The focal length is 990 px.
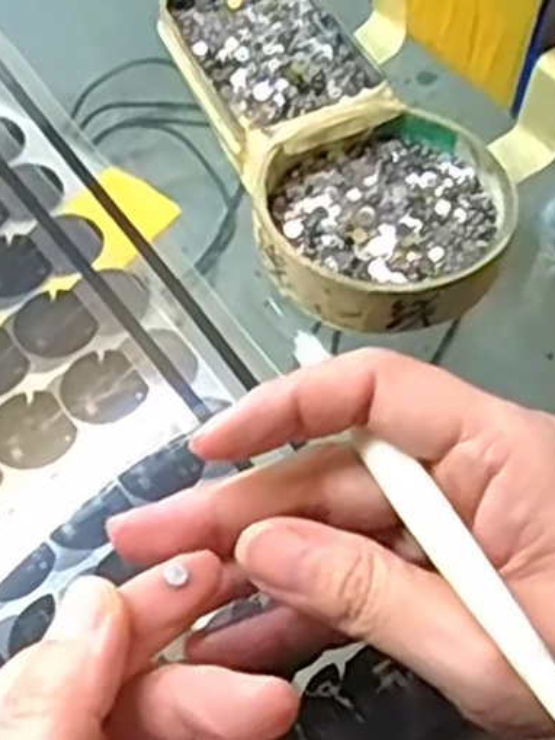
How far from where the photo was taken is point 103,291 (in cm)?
31.8

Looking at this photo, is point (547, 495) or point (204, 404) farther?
point (204, 404)

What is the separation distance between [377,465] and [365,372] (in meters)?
0.022

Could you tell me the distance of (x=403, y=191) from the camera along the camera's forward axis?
1.092ft

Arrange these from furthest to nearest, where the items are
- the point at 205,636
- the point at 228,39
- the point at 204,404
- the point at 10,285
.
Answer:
the point at 228,39, the point at 10,285, the point at 204,404, the point at 205,636

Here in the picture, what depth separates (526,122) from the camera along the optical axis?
0.357 metres

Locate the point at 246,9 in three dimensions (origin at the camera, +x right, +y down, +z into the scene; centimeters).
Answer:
(-1.2, -14.2, 38.5)

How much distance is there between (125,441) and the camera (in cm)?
28.7

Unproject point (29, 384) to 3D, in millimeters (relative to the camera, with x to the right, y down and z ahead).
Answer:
(-75, 4, 298)

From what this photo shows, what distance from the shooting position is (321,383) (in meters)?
0.217

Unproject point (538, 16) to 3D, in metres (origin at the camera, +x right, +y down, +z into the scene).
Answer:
(0.088, -0.119, 0.330)

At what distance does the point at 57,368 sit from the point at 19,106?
0.121m

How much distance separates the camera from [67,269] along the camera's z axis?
323mm

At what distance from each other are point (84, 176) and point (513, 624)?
227mm

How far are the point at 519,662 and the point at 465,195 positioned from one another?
0.186 metres

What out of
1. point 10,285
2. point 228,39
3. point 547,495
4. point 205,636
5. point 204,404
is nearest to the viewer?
point 547,495

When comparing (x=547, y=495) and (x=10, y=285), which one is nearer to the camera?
(x=547, y=495)

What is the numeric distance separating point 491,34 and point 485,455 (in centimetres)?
19.9

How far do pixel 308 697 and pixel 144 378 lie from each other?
105 mm

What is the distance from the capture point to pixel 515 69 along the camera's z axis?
1.153 feet

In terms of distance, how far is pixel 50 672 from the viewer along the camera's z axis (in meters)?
0.189

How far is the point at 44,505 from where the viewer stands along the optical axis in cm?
27.6
